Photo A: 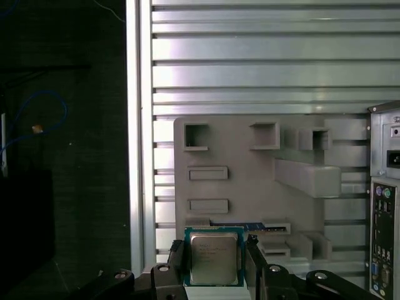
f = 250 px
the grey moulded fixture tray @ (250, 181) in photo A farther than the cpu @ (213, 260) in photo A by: 20.8 centimeters
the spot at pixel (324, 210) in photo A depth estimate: 36.9 centimeters
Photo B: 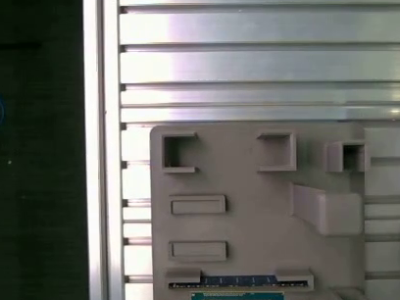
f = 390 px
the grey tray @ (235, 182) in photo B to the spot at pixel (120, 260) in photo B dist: 14.6 centimeters
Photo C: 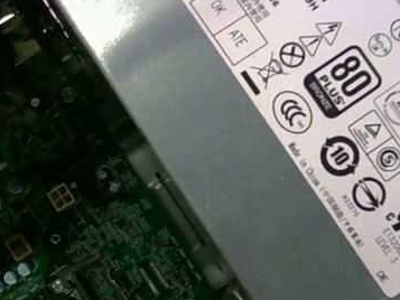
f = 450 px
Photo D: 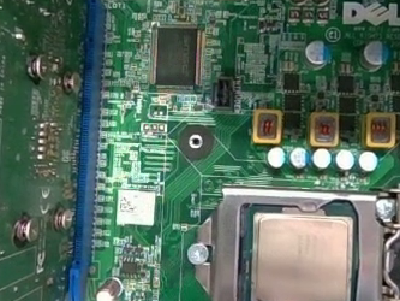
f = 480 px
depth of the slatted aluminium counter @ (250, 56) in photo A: 36.2 centimeters
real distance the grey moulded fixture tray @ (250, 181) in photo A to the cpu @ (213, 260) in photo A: 21.9 centimeters
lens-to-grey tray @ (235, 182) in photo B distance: 39.4 centimeters
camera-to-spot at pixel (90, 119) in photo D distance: 16.0 centimeters
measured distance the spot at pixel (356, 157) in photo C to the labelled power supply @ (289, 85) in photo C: 1.7 centimeters
